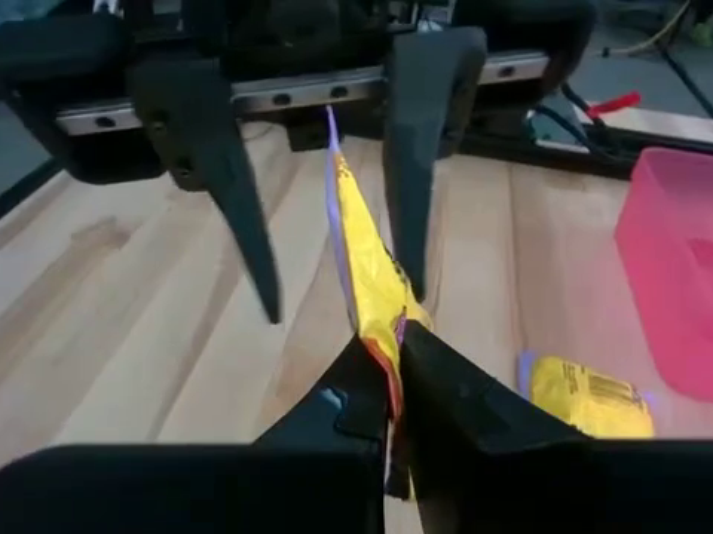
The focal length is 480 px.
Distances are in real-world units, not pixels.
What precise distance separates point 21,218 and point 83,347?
14.5 cm

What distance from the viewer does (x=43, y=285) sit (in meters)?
0.302

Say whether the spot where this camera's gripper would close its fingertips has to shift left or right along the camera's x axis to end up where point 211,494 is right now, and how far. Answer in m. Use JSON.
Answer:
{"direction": "left", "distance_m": 0.021}

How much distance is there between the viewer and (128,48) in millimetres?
146

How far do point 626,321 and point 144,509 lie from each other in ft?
1.132

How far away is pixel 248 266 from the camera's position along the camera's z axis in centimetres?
13.4

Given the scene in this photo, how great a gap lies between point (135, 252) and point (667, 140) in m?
0.512

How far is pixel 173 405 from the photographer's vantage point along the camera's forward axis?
0.812 feet

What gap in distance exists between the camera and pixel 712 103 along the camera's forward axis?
2.641 m

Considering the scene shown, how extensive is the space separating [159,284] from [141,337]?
1.76 inches

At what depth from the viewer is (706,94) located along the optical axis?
2.734m

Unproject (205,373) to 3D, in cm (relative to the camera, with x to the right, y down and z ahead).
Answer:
(-8.3, 5.8, 26.4)

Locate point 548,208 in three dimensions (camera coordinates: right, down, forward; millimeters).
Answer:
(164, -50, 413)

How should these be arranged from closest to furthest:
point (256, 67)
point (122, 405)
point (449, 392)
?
point (449, 392), point (256, 67), point (122, 405)

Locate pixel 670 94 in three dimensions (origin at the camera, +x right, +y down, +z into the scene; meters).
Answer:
(1.828, -1.007, 2.787)

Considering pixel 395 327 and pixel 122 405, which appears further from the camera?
pixel 122 405

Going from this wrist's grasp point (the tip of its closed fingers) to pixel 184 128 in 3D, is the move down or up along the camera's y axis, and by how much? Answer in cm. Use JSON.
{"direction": "up", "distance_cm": 5.9}

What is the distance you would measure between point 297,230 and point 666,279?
24.6 cm

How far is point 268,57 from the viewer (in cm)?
15.7

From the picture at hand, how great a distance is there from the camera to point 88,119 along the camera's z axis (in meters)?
0.159

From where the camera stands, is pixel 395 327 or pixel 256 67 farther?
pixel 256 67

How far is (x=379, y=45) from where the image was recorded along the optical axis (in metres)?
0.159

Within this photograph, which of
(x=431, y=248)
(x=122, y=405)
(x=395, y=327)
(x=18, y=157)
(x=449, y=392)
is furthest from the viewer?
(x=18, y=157)

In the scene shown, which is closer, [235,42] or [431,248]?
[235,42]

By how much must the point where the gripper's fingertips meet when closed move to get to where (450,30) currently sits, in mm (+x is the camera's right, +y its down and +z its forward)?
(18, -88, 33)

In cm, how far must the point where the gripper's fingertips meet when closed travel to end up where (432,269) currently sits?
23.8
